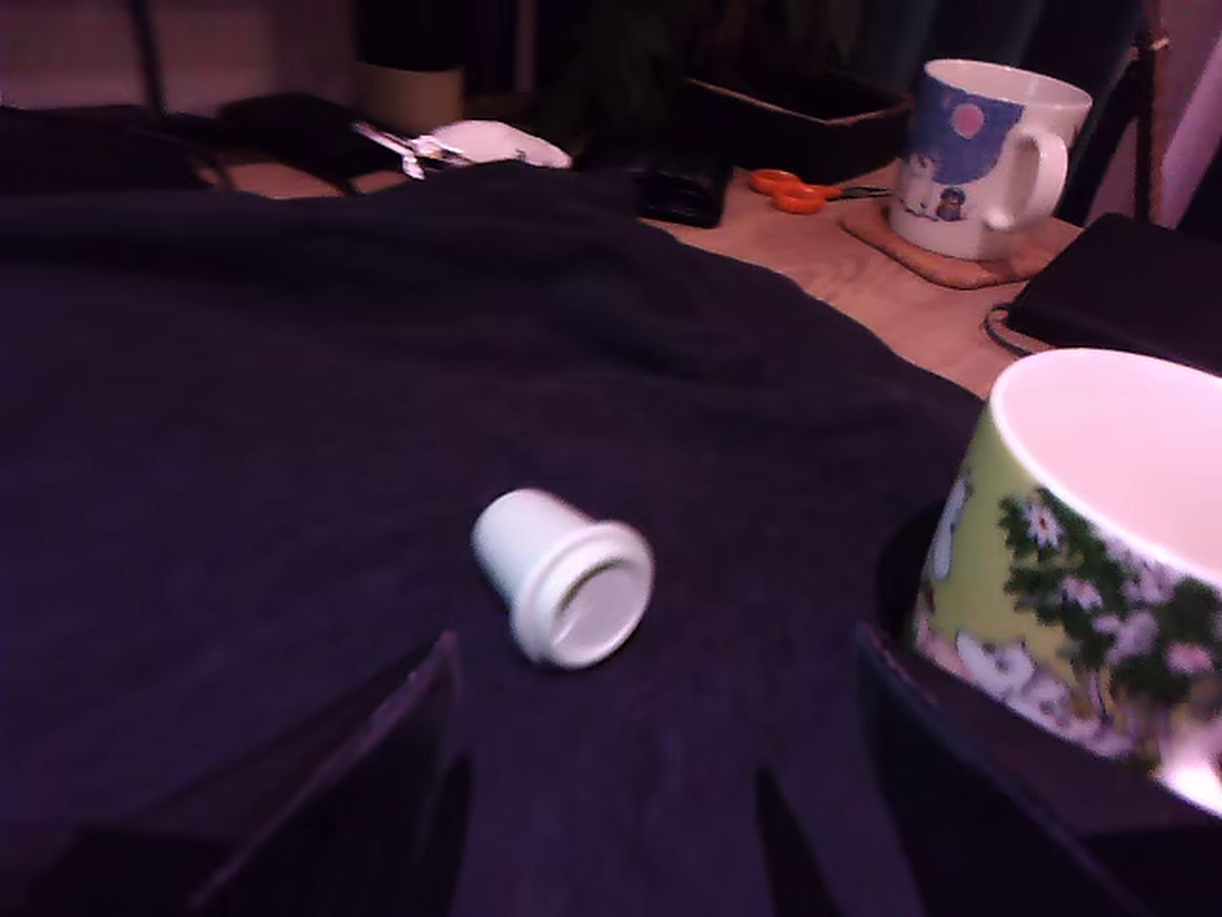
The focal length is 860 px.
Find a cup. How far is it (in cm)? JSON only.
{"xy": [995, 128], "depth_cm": 39.9}
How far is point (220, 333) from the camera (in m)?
0.290
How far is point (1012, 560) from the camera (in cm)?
17.2
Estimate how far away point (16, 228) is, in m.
0.297
